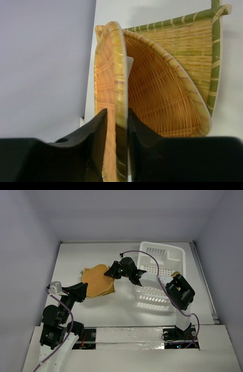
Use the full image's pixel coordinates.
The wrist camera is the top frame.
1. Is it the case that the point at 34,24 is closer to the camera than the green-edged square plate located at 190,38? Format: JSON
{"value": false}
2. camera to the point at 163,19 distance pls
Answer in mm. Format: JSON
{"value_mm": 258}
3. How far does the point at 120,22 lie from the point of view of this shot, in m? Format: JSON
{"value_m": 0.367}
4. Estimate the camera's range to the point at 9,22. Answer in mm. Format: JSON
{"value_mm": 408}
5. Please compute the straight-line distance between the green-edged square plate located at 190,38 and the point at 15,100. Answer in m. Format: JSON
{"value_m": 0.554}
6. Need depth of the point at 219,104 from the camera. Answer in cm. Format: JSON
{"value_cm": 19.3}
